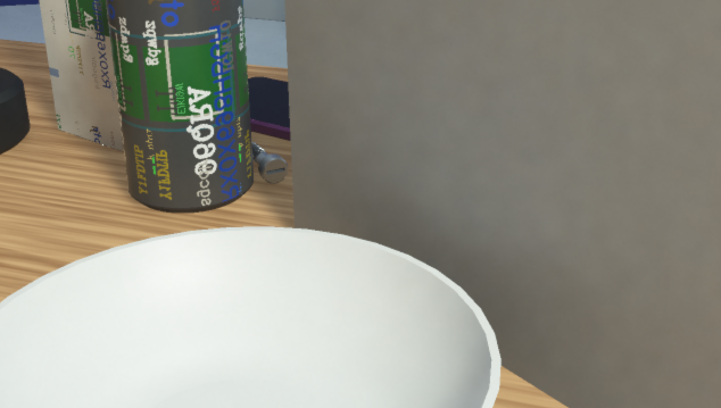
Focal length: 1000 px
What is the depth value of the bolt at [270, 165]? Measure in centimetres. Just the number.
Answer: 53.7
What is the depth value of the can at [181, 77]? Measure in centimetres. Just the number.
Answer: 47.7
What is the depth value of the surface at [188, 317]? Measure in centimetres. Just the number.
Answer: 39.4
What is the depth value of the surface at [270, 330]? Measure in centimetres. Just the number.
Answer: 39.3
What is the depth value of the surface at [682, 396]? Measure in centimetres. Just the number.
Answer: 32.0
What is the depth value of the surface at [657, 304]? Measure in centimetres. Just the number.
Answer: 31.7
